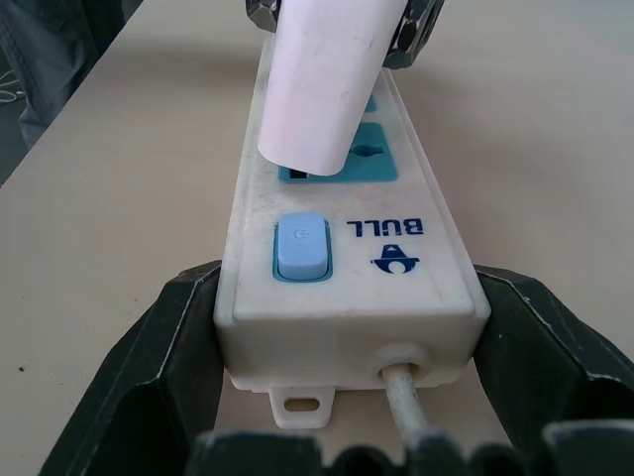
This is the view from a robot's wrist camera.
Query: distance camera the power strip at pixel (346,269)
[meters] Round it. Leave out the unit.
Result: 0.08
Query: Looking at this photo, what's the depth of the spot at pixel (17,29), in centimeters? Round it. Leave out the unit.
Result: 82
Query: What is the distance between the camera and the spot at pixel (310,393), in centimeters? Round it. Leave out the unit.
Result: 9
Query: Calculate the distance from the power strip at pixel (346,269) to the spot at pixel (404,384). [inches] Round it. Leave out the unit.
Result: 1
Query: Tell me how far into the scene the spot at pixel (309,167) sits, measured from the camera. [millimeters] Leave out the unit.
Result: 98
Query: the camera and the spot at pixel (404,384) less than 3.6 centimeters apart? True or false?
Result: false
